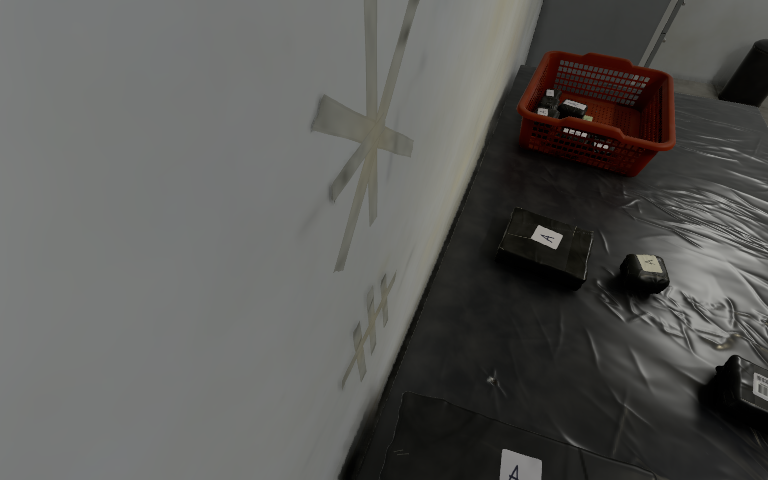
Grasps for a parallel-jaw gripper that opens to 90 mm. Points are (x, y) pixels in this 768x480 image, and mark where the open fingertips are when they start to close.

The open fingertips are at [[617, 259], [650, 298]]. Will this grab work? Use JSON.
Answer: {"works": true}

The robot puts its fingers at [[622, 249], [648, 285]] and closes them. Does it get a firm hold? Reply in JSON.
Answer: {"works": false, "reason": "finger_hits_object"}

